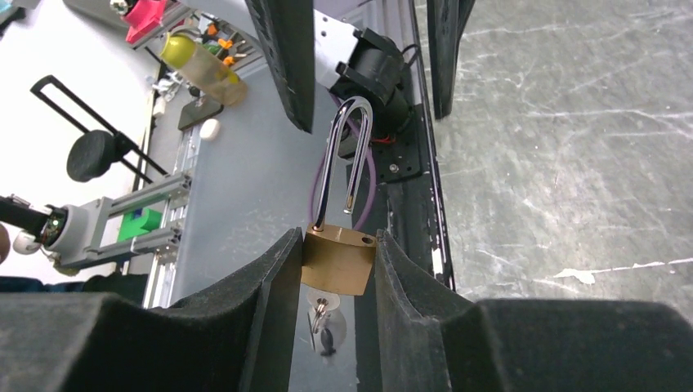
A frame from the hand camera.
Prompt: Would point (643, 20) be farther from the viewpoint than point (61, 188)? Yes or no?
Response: no

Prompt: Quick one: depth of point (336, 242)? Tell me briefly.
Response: About 14.0 centimetres.

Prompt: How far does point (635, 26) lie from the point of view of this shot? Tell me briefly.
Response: Depth: 40.9 centimetres.

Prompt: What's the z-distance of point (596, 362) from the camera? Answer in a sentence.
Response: Point (596, 362) sits about 3.0 centimetres away.

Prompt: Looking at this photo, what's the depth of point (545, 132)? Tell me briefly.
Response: Estimated at 41.5 centimetres.

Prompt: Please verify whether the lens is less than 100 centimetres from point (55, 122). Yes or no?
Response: no

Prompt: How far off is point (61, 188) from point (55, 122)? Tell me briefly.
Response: approx 42.2 centimetres

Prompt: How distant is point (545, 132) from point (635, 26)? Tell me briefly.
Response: Straight line: 16.1 centimetres.

